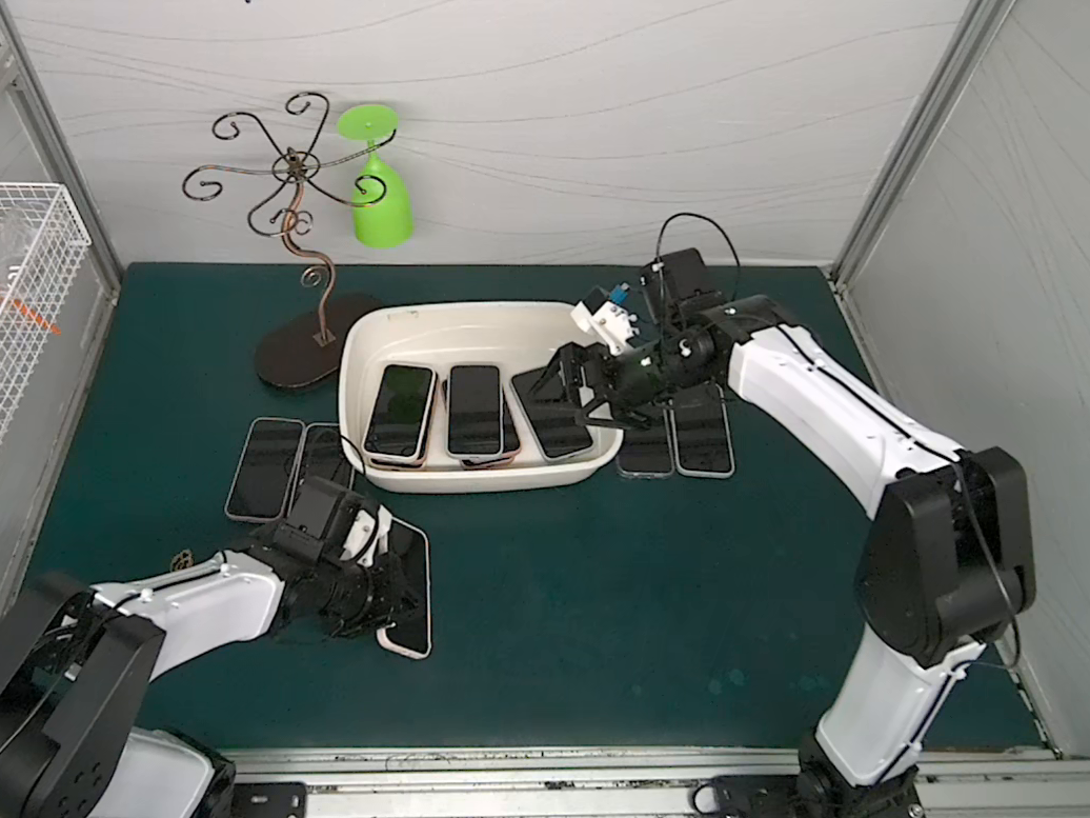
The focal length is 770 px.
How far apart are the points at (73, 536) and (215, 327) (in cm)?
34.2
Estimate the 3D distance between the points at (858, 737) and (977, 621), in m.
0.185
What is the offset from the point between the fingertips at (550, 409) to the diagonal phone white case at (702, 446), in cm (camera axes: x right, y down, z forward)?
21.6, 6.1, 13.6
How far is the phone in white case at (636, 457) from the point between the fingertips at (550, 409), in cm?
20.6
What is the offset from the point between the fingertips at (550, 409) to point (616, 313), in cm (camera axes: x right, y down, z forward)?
6.7, -10.7, -3.4
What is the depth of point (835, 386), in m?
0.580
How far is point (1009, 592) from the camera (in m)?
0.504
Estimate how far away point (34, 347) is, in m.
0.720
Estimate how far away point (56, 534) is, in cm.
98.2
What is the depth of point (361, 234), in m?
1.031
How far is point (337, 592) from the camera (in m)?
0.762
